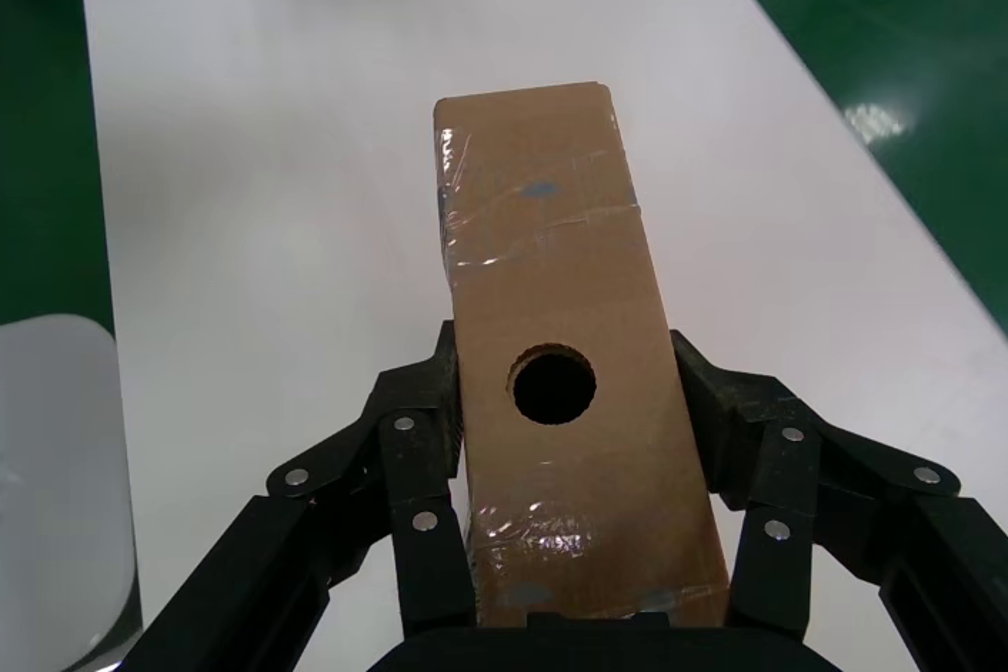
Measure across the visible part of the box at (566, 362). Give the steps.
Physical size: about 4.9 cm
Edge pixels: (459, 374), (671, 351)
Apparent size = sqrt((671 - 459)^2 + (374 - 351)^2) = 213 px
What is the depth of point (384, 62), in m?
0.523
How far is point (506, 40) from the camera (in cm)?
53.5
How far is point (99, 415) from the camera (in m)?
0.410
